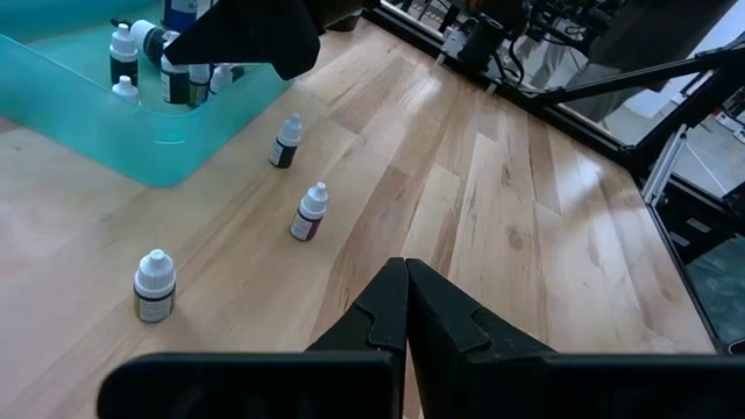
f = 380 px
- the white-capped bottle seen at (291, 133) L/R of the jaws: left
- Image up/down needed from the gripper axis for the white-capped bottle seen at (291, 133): up
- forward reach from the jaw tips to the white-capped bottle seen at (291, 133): 8.3 inches
